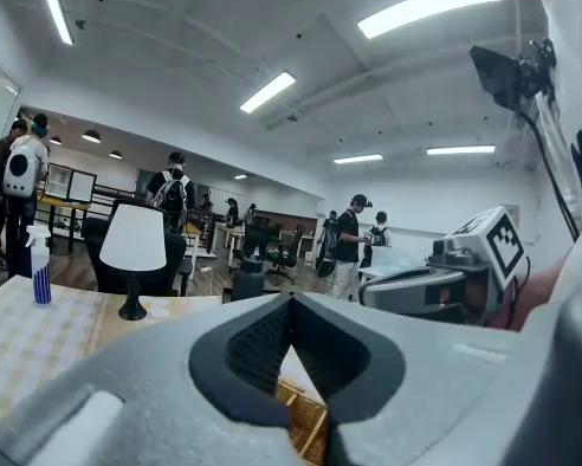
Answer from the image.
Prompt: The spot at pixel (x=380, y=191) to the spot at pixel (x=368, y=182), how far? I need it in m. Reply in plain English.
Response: The spot at pixel (x=380, y=191) and the spot at pixel (x=368, y=182) sit about 0.443 metres from each other.

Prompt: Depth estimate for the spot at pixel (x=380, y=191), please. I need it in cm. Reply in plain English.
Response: The distance between the lens and the spot at pixel (x=380, y=191) is 437.3 centimetres.

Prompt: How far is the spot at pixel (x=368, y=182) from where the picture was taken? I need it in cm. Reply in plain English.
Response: The depth of the spot at pixel (x=368, y=182) is 462.6 centimetres.

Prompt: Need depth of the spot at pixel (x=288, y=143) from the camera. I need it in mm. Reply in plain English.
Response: From the lens, the spot at pixel (x=288, y=143) is about 4350 millimetres away.

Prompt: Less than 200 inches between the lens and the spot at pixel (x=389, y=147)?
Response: yes

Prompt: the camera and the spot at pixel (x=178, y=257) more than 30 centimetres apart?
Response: yes

